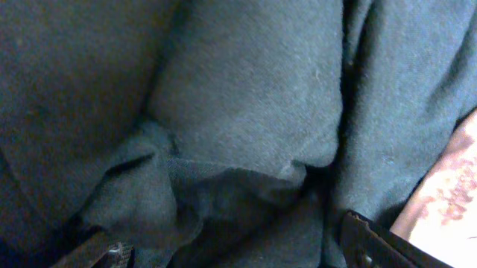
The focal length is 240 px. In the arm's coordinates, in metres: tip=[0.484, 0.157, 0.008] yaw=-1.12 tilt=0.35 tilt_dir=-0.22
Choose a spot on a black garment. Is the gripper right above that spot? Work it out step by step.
Black garment: at (177, 100)
Spot straight below the gripper: (237, 220)
Error right in the image ≈ -0.021 m
Error up in the image ≈ 0.047 m
Image right, in the arm's axes = (cos(yaw), sin(yaw)) = (cos(-1.12), sin(-1.12)) = (0.436, -0.900)
Image up, in the arm's axes = (-sin(yaw), cos(yaw)) = (0.900, 0.436)
Move = error right × image right + error up × image up = -0.021 × (0.436, -0.900) + 0.047 × (0.900, 0.436) = (0.033, 0.039) m
New position = tip + move = (0.484, 0.157) + (0.033, 0.039) = (0.517, 0.196) m
Distance to move = √(0.033² + 0.039²) = 0.051 m
Lined up (within 0.02 m)? 0.051 ≥ 0.02, so no
